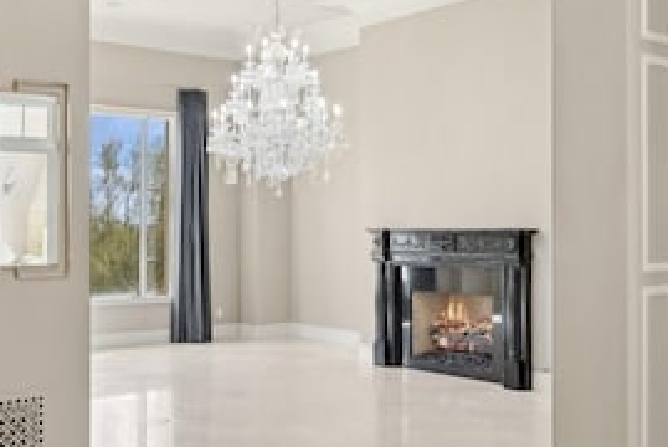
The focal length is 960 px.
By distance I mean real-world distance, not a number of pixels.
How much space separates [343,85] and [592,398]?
289 inches

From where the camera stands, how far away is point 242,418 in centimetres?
713

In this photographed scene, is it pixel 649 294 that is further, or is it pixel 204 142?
pixel 204 142

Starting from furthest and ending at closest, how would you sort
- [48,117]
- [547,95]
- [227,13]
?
[227,13]
[547,95]
[48,117]

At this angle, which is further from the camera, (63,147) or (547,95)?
(547,95)

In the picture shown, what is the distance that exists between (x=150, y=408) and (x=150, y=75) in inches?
193

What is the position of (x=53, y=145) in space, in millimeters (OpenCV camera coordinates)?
(-1260, -352, 4195)

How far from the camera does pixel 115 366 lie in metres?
9.45

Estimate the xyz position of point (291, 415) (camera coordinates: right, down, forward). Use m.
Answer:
(-0.33, 1.45, 7.27)

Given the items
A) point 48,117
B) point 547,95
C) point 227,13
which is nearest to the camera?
point 48,117

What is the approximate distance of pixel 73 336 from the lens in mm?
4273

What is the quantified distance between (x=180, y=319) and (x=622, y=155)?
770 cm

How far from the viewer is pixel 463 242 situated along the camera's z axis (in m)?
9.18

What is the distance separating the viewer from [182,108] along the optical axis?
11.3 m

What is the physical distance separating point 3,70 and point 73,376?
4.61 ft

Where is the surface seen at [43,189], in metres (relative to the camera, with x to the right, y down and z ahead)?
(-1.30, -0.15, 4.17)

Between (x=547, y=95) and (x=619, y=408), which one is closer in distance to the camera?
(x=619, y=408)

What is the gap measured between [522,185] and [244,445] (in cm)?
391

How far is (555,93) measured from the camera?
452 centimetres

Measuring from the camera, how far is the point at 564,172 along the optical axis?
4.48 m

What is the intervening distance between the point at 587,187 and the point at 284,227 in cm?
788

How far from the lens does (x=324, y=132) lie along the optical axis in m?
9.17

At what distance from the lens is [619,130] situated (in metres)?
4.33
